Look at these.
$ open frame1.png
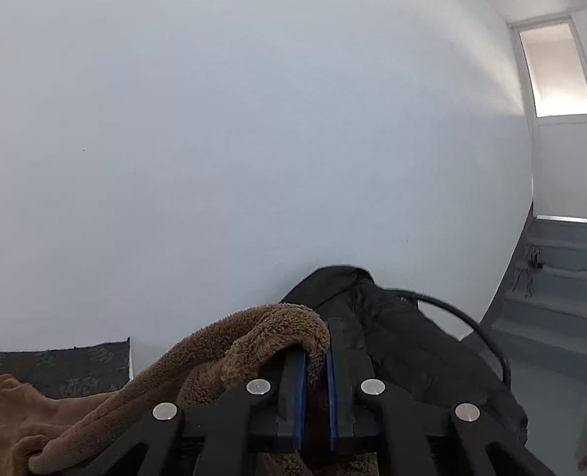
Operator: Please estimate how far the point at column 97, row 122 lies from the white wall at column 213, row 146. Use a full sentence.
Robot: Measured in 3D, the distance from the point at column 97, row 122 to the white wall at column 213, row 146 is 31.0 centimeters.
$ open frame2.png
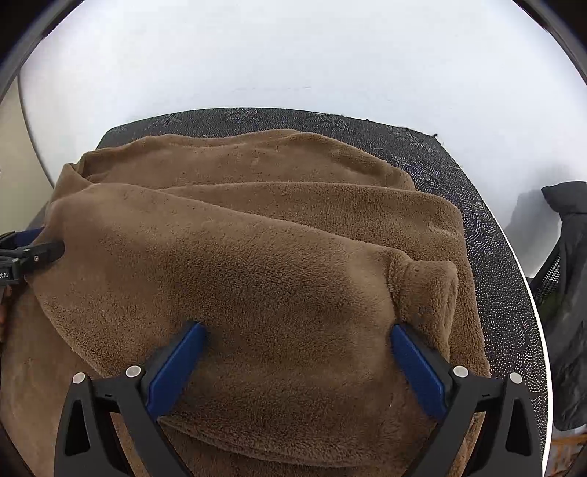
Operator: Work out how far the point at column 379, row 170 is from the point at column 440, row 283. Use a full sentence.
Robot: The direct distance between the point at column 379, row 170 and the point at column 440, row 283 works out to 14.1 centimeters.
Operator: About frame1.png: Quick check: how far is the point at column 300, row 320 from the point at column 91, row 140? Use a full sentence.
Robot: A straight line from the point at column 300, row 320 to the point at column 91, row 140 would be 71.7 centimeters long.
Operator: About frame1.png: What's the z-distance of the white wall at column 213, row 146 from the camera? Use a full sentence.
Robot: Relative to the camera, the white wall at column 213, row 146 sits at a depth of 74.2 centimeters.
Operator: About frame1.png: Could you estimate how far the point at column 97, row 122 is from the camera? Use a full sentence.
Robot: The distance between the camera and the point at column 97, row 122 comes out to 57.0 centimeters.
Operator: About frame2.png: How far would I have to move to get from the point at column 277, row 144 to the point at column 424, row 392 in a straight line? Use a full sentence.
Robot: The straight-line distance between the point at column 277, row 144 and the point at column 424, row 392 is 24.9 centimeters.
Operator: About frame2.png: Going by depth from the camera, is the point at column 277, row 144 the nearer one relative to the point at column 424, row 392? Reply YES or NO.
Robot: NO
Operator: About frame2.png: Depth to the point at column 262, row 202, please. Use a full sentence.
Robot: The camera sees the point at column 262, row 202 at a depth of 15.0 centimeters.
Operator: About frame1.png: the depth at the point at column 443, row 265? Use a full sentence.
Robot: Seen from the camera, the point at column 443, row 265 lies at a depth of 128.8 centimeters.
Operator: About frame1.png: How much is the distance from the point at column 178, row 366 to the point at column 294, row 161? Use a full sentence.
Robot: The segment joining the point at column 178, row 366 and the point at column 294, row 161 has a length of 80.8 centimeters.
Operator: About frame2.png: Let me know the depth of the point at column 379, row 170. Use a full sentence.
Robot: From where the picture was taken, the point at column 379, row 170 is about 19.3 centimeters away.
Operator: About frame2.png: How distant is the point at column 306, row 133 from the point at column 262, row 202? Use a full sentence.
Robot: Between the point at column 262, row 202 and the point at column 306, row 133, the distance is 13.3 centimeters.
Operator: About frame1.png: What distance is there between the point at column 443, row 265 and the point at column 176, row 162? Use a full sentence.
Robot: The estimated distance from the point at column 176, row 162 to the point at column 443, row 265 is 118.8 centimeters.
